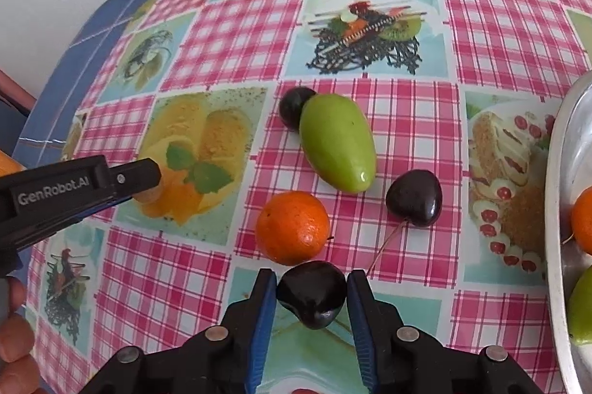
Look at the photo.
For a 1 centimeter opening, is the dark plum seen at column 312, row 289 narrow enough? no
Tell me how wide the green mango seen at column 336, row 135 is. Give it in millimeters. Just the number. 34
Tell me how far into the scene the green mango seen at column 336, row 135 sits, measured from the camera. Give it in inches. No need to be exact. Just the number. 5
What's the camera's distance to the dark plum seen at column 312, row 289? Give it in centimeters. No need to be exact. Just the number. 12
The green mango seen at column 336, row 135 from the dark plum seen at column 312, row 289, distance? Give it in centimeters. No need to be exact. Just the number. 7
